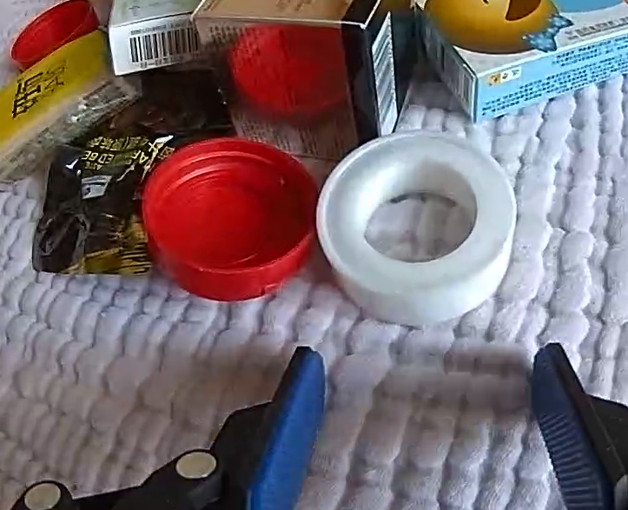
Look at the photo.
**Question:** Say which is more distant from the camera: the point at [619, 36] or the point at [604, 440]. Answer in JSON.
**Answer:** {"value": "point at [619, 36]"}

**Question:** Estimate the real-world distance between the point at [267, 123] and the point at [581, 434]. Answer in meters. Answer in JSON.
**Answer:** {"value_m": 0.116}

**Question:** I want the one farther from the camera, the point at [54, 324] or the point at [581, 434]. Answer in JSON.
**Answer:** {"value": "point at [54, 324]"}

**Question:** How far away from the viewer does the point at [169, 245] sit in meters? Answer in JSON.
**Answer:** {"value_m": 0.139}

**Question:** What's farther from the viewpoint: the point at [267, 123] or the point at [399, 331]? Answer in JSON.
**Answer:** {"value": "point at [267, 123]"}

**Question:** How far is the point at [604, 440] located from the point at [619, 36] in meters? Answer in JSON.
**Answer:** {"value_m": 0.132}

